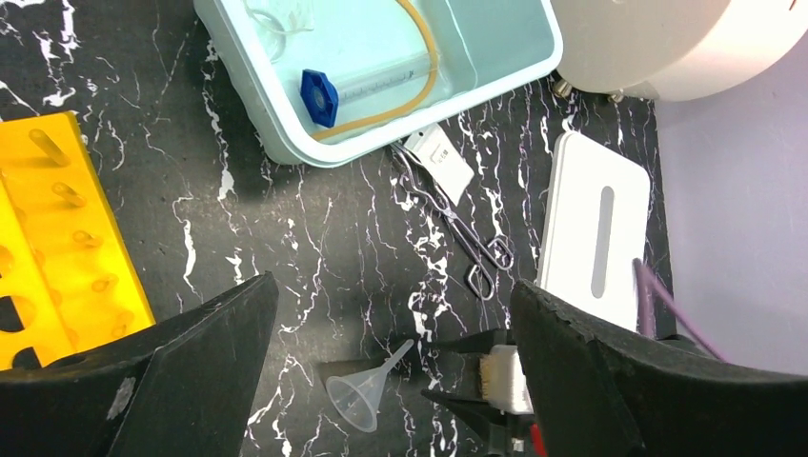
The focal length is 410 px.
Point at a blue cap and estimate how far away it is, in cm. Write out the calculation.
Position in the image: (319, 97)
Endpoints: (319, 71), (319, 125)
Span in pixels = 125 − 71 = 54 px
Real span ≈ 5.4 cm
Distance from the camera = focal length × real span / span in pixels = 410 × 5.4 / 54 = 41.0 cm
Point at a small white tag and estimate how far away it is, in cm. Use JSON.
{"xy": [440, 157], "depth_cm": 47.6}
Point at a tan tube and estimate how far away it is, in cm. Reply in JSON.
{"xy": [424, 90], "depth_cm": 47.8}
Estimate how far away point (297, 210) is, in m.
0.405
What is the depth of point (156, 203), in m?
0.347
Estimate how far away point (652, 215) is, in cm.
70.3
